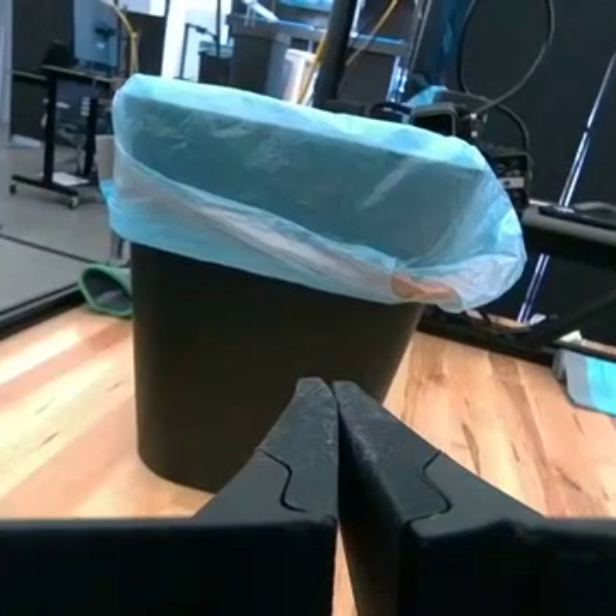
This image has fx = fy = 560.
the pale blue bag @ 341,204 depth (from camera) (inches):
10.8
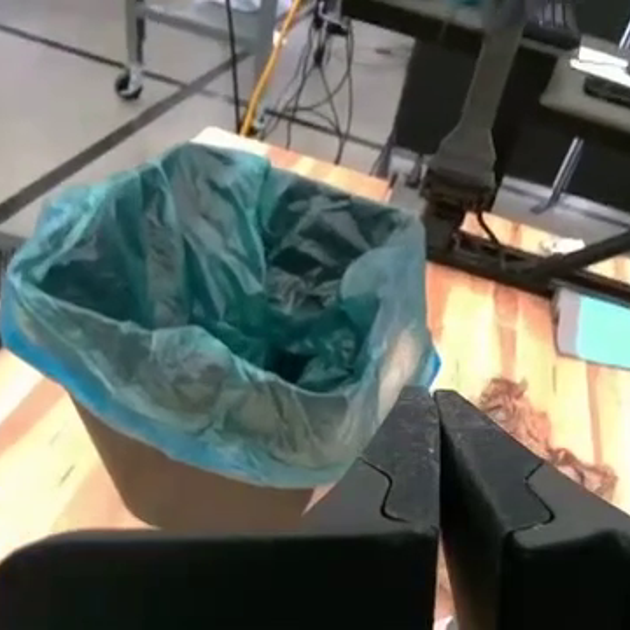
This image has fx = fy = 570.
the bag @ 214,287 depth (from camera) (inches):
16.0
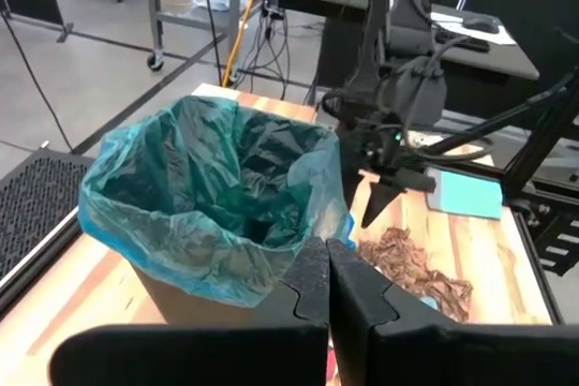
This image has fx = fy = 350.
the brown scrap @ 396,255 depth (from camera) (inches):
22.8
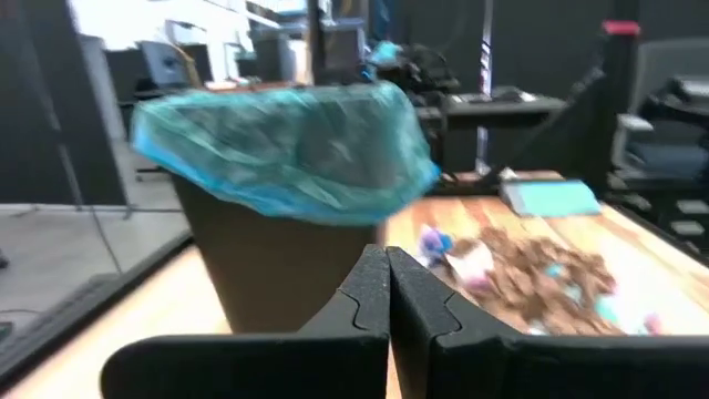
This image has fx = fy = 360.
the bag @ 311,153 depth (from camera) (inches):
9.5
